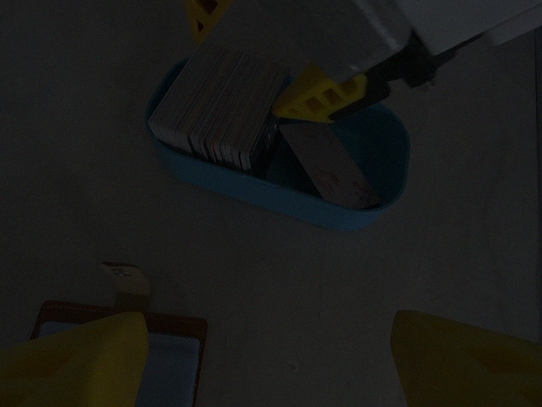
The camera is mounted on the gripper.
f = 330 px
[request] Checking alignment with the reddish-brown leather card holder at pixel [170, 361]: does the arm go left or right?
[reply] left
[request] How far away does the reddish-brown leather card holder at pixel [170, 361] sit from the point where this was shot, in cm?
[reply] 19.7
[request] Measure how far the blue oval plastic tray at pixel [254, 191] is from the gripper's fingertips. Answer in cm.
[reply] 14.4
